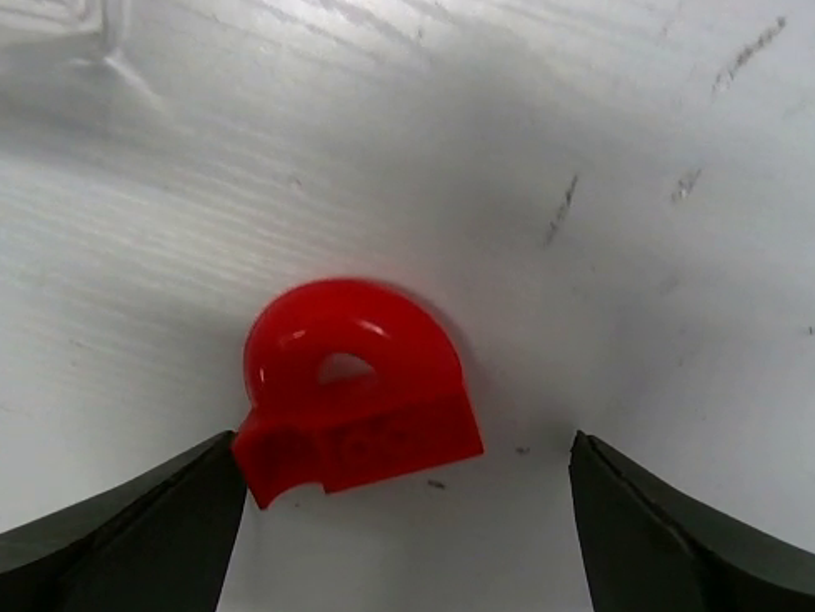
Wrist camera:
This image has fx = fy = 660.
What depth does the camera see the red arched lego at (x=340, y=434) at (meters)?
0.129 meters.

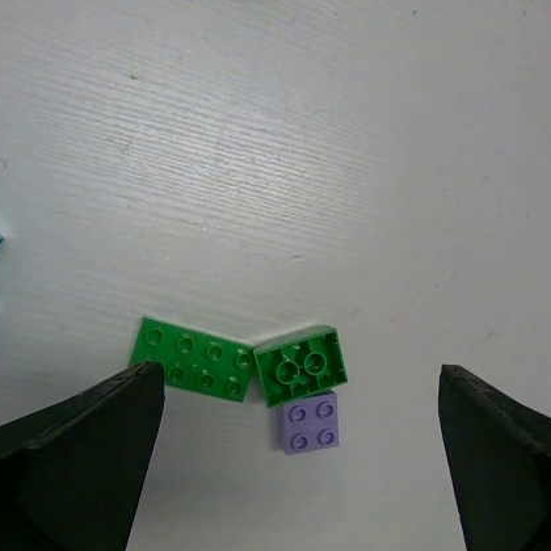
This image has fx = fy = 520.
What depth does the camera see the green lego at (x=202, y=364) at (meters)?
0.276 meters.

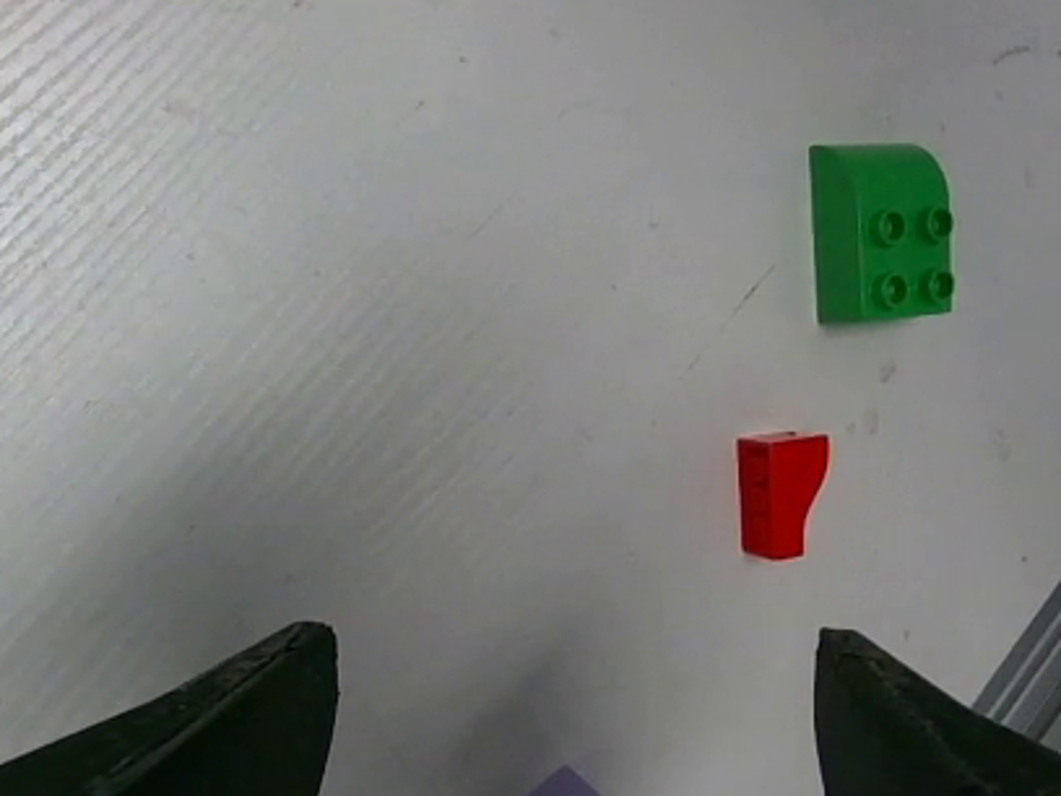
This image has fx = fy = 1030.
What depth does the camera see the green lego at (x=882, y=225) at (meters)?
0.261 meters.

